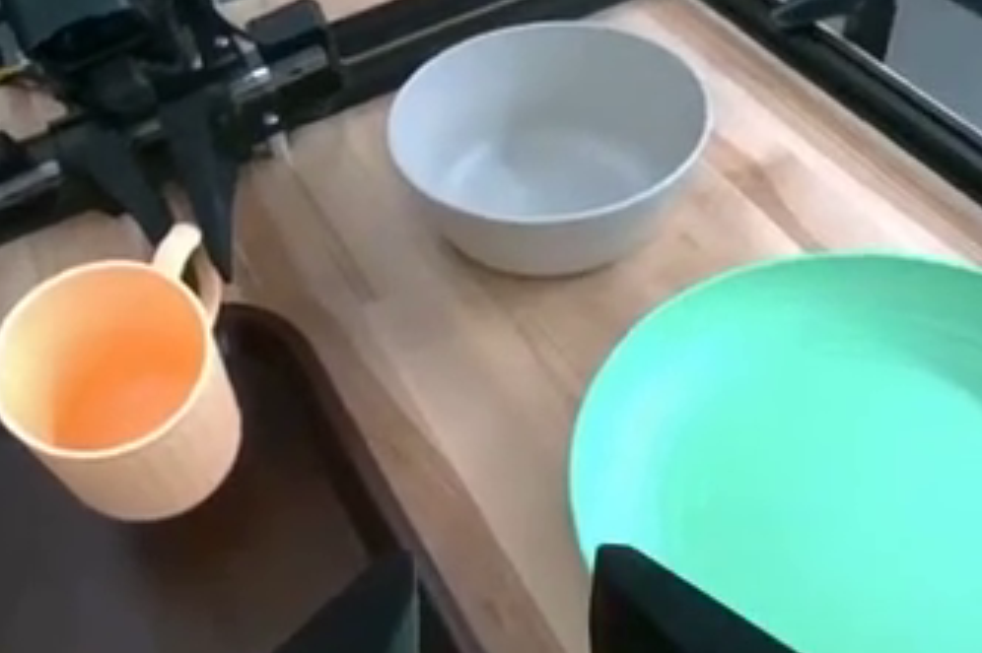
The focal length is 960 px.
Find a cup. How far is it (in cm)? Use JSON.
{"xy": [110, 388], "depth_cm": 42.4}
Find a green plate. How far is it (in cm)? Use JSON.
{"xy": [885, 444], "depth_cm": 42.2}
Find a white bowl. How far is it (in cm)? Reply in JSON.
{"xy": [551, 119], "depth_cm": 57.9}
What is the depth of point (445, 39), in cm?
66.2
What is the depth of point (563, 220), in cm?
45.2
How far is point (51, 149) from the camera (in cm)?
43.8
